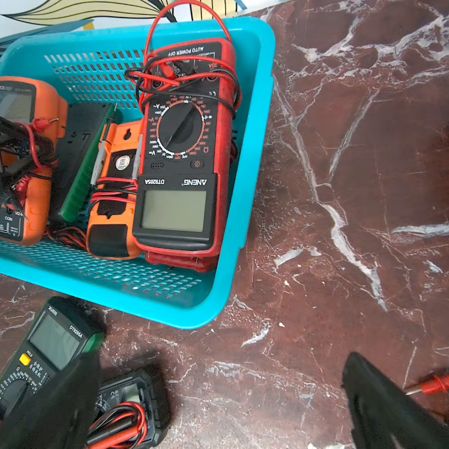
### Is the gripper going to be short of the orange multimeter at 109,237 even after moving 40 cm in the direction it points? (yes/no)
No.

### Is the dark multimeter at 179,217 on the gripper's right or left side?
Left.

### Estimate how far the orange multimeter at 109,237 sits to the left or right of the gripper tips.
Left: 12.4 cm.

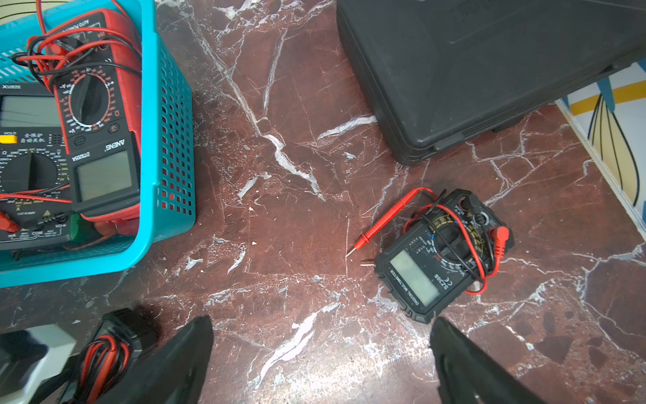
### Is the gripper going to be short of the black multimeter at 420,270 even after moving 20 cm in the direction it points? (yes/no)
No.

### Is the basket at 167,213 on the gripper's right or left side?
Left.

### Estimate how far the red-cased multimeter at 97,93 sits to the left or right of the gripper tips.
Left: 21.6 cm.

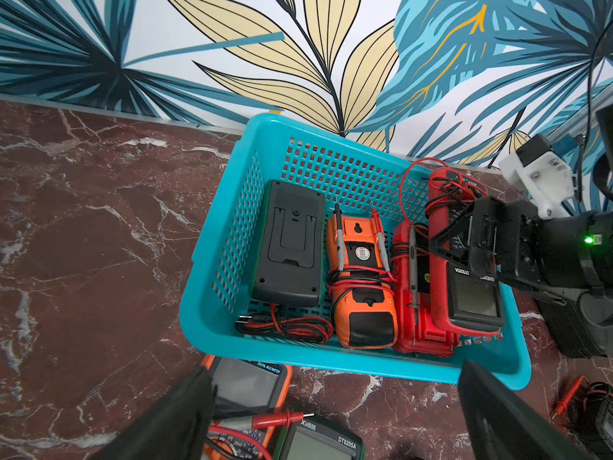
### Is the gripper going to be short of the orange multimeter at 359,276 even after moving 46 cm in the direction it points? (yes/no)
No.

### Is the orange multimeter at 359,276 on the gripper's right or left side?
Right.

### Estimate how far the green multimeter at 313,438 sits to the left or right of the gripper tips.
Left: 2.3 cm.

